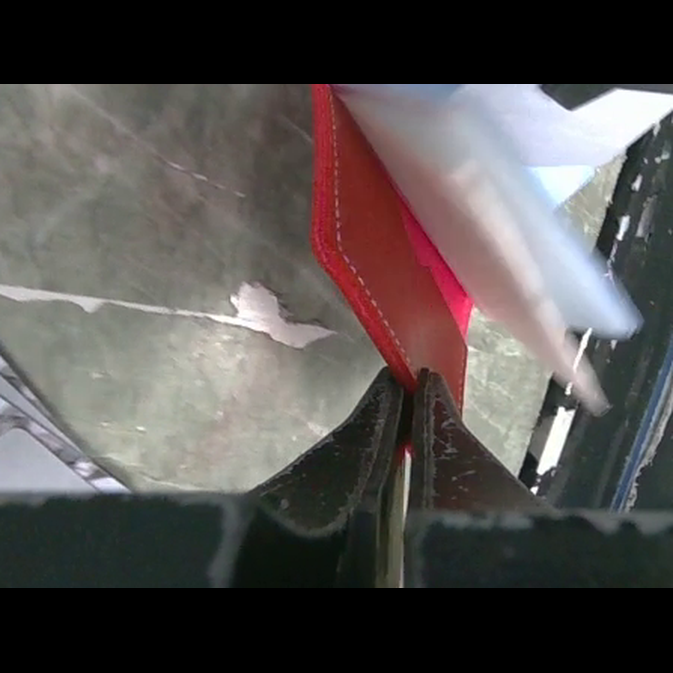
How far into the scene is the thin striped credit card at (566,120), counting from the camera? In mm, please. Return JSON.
{"estimate_mm": 154}

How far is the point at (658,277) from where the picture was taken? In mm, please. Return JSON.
{"estimate_mm": 263}

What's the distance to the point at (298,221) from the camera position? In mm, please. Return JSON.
{"estimate_mm": 185}

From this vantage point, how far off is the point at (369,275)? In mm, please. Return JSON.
{"estimate_mm": 121}

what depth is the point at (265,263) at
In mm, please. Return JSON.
{"estimate_mm": 185}

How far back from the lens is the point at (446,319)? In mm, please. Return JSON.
{"estimate_mm": 171}

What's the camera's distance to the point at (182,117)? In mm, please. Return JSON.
{"estimate_mm": 164}

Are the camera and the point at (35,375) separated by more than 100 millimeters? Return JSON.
{"estimate": true}

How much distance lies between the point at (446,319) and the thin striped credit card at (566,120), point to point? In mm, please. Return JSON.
{"estimate_mm": 60}

